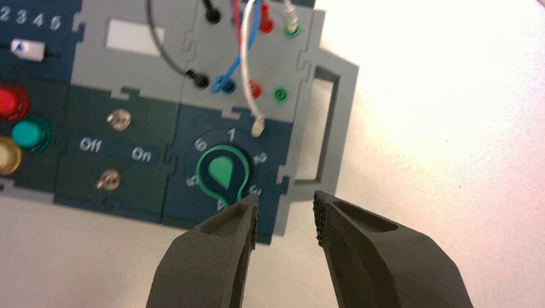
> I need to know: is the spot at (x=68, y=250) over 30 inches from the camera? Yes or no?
No.
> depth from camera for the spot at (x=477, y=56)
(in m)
0.315 meters.
